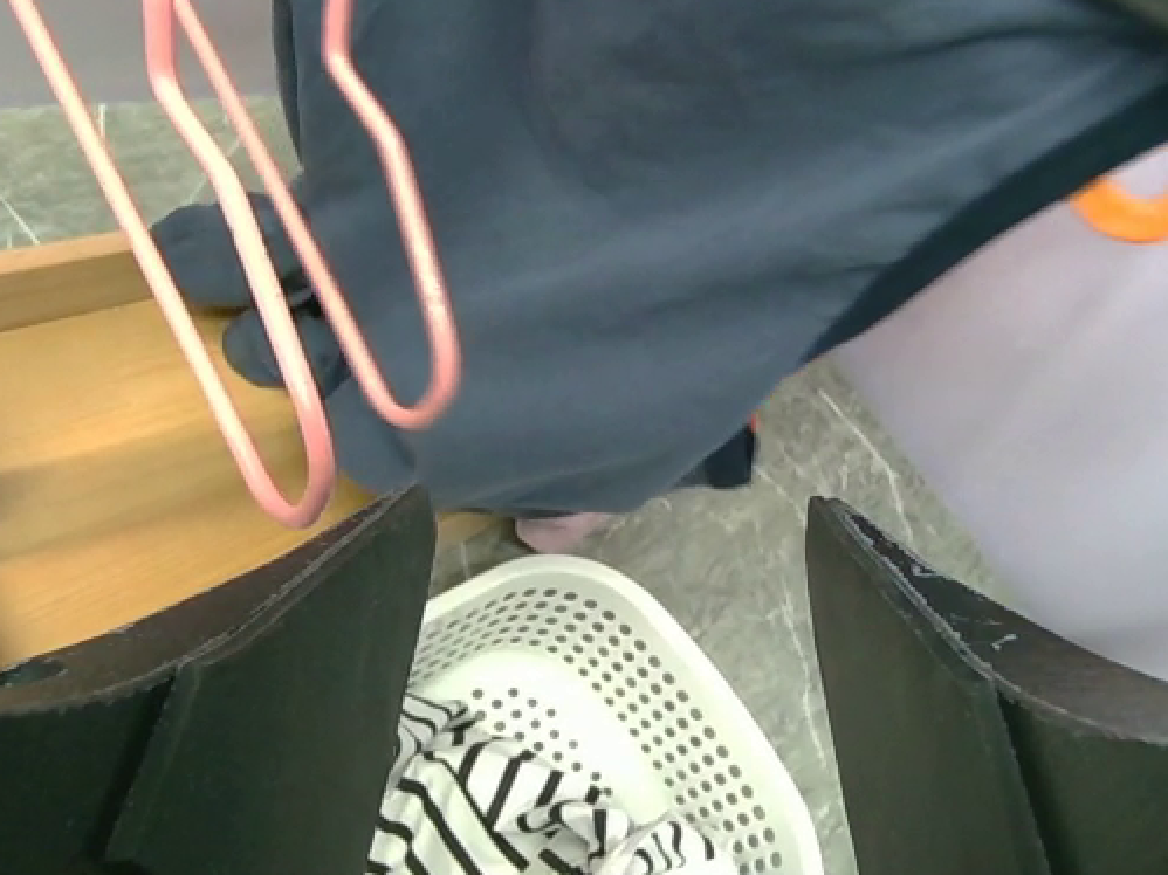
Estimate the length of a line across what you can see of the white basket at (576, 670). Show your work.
Physical size ≈ 22.6 cm
Edge pixels: (461, 588), (823, 870)
Size in pixels = sqrt((823 - 461)^2 + (870 - 588)^2) = 459 px
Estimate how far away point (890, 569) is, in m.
0.11
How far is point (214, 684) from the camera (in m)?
0.08
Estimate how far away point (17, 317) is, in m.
0.49
